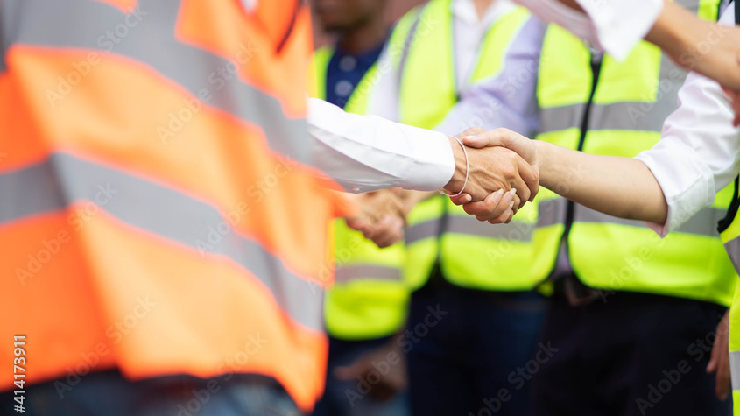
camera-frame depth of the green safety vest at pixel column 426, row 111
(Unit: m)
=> 2.67
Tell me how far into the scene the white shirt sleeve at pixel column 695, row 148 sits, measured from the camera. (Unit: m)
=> 1.85
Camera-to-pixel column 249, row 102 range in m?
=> 1.40
